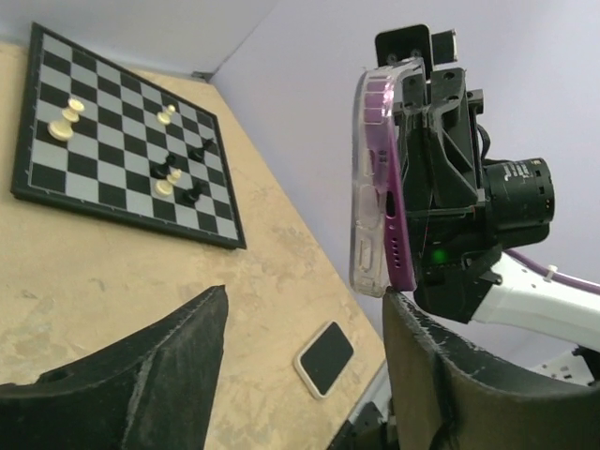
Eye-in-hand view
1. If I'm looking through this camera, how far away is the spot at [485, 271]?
35.3 cm
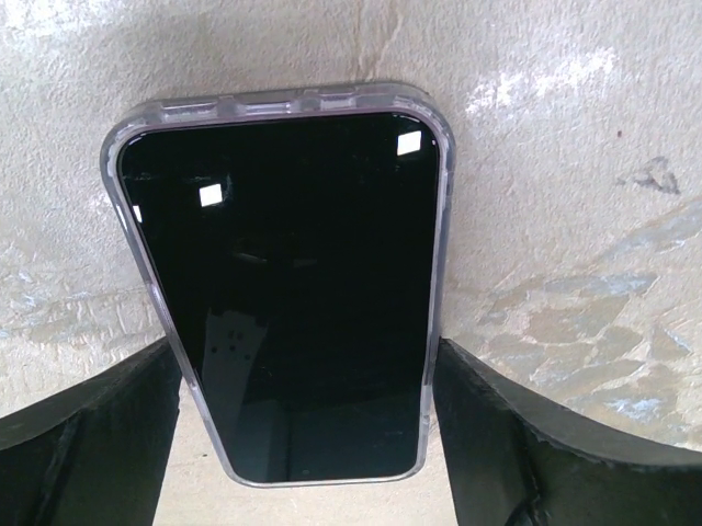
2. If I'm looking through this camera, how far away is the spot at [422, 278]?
12.3 cm
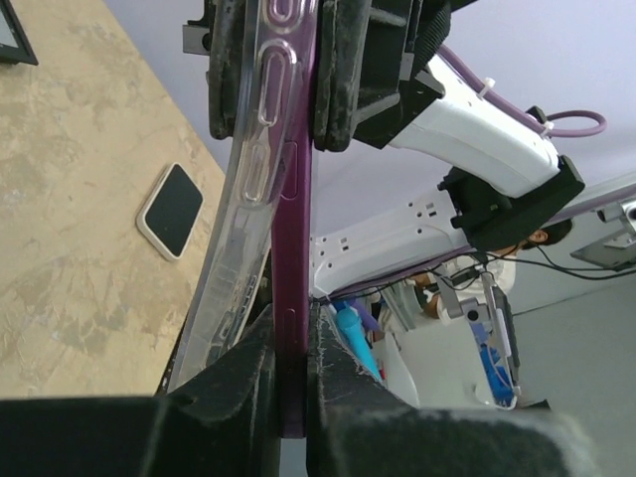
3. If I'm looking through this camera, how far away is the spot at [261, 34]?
6.9 cm
